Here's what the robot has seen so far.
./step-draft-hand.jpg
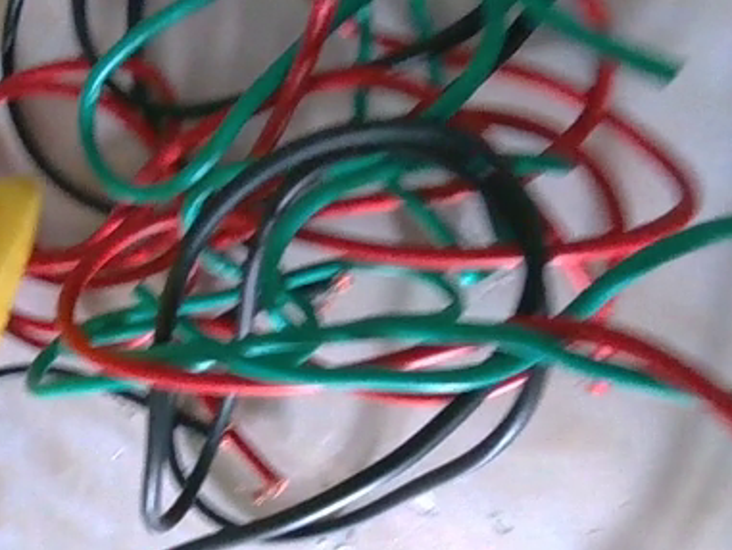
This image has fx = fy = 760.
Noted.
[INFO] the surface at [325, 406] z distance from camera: 15.3 centimetres
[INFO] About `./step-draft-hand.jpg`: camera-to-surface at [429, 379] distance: 10.4 centimetres
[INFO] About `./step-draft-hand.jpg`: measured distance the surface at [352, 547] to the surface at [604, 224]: 8.0 centimetres
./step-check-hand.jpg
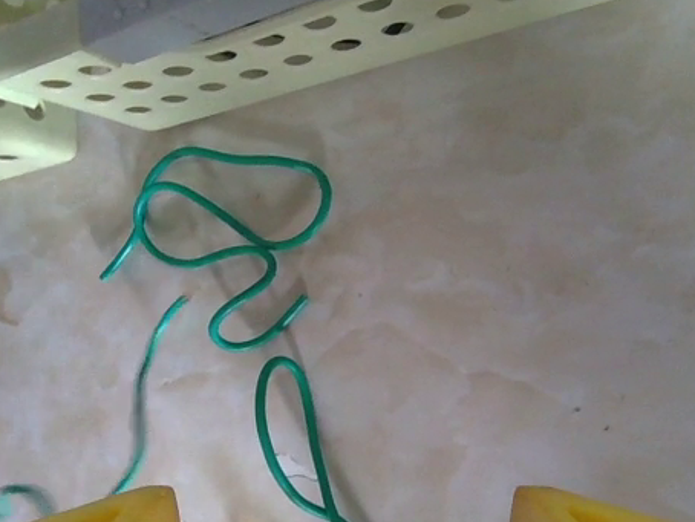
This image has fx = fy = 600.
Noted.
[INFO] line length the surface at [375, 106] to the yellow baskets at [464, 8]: 4.2 centimetres
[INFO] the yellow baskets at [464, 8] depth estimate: 15.0 centimetres
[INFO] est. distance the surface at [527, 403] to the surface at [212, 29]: 11.8 centimetres
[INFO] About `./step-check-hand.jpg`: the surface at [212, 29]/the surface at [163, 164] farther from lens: the surface at [163, 164]
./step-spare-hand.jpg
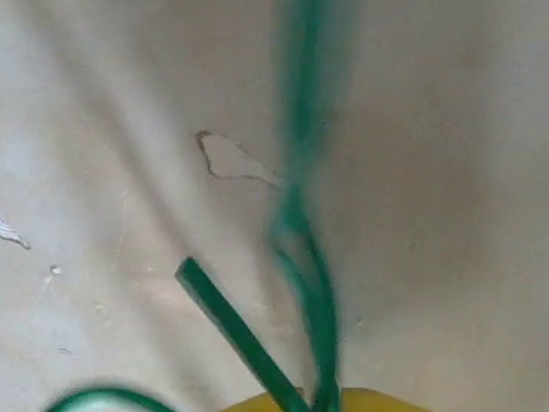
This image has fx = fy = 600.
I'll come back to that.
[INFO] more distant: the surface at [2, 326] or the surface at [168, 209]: the surface at [2, 326]
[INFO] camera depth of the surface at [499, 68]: 7.8 centimetres
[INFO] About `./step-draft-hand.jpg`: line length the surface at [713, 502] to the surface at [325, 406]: 7.2 centimetres
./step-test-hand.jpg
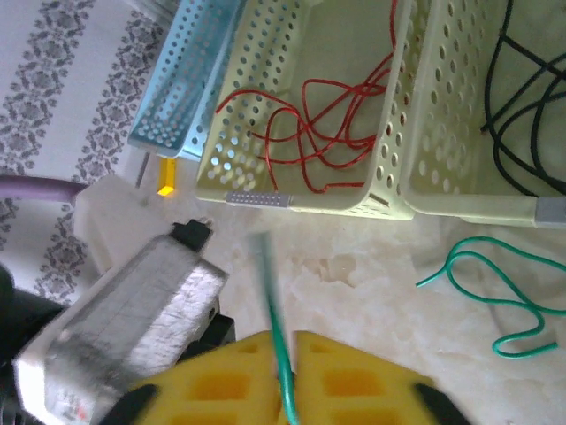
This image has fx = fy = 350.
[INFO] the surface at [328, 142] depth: 35.1 centimetres
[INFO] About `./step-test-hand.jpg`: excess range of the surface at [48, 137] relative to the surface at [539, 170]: 42.1 centimetres
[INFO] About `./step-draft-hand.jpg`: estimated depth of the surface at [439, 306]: 14.5 centimetres
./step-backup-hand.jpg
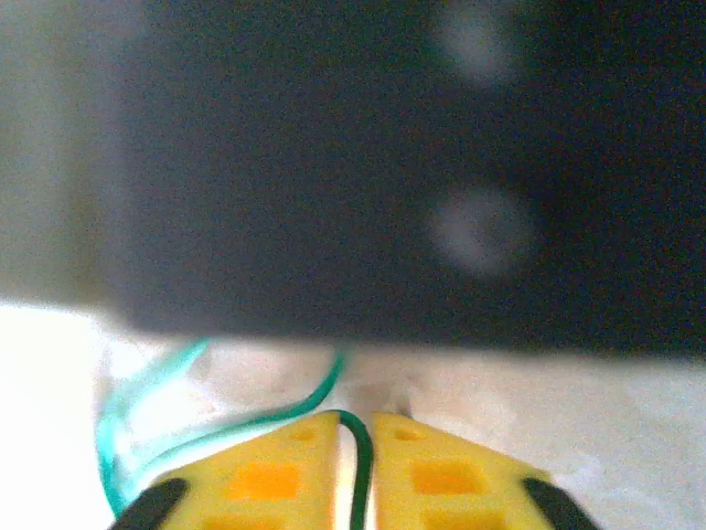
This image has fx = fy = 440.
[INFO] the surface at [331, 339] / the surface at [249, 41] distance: 6.8 centimetres
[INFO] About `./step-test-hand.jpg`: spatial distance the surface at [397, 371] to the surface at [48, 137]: 74.3 centimetres
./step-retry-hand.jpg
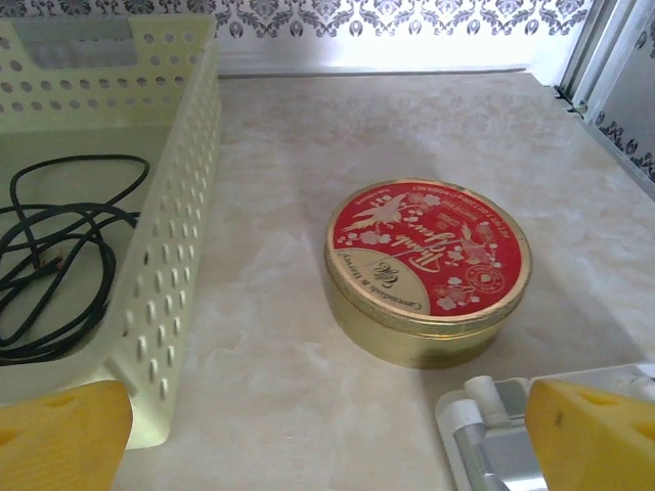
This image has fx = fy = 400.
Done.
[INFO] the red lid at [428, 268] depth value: 18.3 centimetres
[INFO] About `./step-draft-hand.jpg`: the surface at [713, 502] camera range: 13.4 centimetres
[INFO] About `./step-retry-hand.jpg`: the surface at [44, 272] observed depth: 22.2 centimetres
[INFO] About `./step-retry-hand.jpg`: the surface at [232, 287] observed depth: 22.3 centimetres
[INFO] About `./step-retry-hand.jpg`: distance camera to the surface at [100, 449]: 8.2 centimetres
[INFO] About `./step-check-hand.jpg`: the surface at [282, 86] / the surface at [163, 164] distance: 5.6 centimetres
